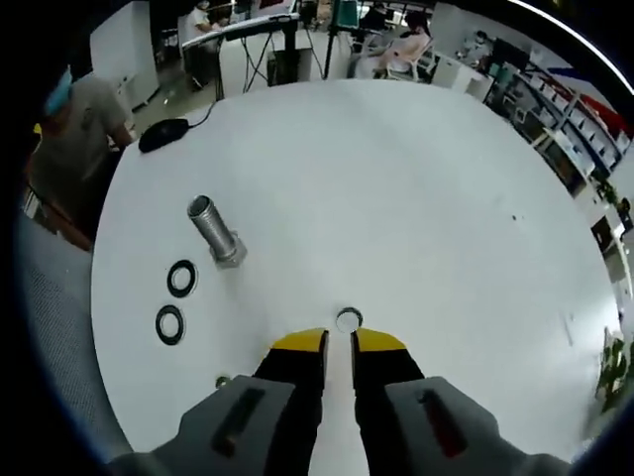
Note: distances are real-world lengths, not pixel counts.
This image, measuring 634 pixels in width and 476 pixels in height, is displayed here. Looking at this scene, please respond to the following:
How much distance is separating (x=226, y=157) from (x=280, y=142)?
76 millimetres

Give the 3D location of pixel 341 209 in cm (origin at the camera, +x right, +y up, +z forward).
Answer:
(0.8, 2.5, 20.3)

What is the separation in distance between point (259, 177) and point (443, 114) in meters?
0.44

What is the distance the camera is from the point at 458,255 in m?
0.19

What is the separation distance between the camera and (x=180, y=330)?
0.414ft

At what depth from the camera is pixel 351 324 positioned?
0.487ft

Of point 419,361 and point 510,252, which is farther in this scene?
point 510,252

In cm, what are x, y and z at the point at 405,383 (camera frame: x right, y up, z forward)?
(2.6, -5.4, 5.8)

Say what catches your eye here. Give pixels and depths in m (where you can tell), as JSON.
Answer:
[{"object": "small silver washer", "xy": [347, 319], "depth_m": 0.150}, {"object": "black mouse", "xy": [163, 134]}, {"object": "threaded stud", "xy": [215, 231], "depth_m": 0.128}, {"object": "round white counter", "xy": [416, 178], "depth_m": 0.241}]

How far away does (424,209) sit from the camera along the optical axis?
0.21m

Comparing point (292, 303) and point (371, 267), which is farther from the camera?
point (371, 267)

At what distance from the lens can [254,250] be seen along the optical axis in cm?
17.3

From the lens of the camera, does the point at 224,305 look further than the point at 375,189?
No

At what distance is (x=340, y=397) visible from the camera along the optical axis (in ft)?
0.39

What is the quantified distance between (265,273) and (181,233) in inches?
4.15

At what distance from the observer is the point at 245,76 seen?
51.86 inches

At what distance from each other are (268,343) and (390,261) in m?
0.12

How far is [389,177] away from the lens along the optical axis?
0.773 ft
